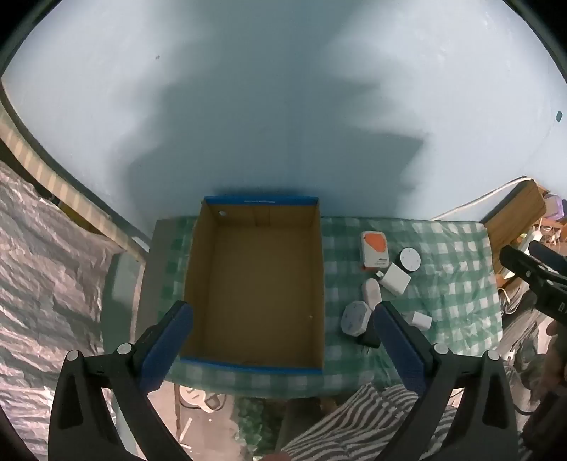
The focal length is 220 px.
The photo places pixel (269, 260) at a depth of 48.1 centimetres.
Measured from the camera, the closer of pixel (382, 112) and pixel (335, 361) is pixel (382, 112).
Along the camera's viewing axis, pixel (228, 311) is 43.2 centimetres out.
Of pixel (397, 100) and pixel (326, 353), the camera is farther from pixel (326, 353).
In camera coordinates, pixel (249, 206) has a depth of 43.8 centimetres.
